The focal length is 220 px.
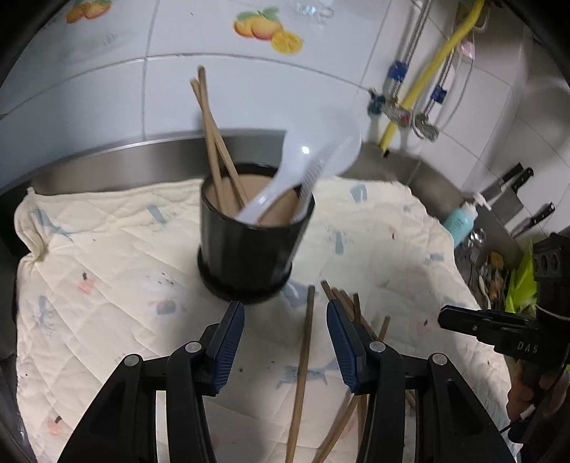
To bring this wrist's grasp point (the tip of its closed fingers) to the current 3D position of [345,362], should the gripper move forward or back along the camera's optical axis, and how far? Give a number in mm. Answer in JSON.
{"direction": "back", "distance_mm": 51}

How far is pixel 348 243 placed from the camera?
1.109 feet

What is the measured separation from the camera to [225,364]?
7.8 centimetres

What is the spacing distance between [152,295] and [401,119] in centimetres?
44.5

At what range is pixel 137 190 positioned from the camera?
23.5 centimetres

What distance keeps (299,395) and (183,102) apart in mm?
355

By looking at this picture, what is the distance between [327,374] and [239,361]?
0.09 metres

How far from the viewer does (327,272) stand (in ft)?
0.95

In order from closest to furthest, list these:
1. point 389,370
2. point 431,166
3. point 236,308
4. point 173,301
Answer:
point 389,370, point 236,308, point 173,301, point 431,166

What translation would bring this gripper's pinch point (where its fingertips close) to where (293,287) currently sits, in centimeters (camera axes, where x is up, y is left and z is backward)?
(-1.3, -0.9, -13.0)

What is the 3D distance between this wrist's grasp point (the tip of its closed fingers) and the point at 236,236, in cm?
6.5

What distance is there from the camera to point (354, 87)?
28.9cm

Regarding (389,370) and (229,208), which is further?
(229,208)

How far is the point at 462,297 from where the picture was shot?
32.4 cm

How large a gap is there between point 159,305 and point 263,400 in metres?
0.14

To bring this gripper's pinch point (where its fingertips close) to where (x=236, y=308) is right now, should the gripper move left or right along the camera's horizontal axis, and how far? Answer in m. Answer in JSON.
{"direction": "left", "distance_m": 0.026}

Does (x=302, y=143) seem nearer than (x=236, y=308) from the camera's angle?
No

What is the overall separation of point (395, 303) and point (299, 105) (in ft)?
1.07

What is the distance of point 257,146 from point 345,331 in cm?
27.5

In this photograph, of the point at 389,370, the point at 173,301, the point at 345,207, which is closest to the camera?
the point at 389,370

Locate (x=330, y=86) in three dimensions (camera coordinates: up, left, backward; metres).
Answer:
(0.255, -0.071, -0.275)

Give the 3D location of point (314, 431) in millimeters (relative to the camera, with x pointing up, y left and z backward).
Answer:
(-173, -27, -152)

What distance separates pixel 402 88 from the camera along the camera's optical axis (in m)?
0.32

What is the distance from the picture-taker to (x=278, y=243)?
17.4 cm

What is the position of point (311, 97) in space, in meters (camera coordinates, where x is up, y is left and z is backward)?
(0.232, -0.039, -0.281)

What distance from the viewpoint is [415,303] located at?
287mm

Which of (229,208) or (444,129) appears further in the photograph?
(444,129)
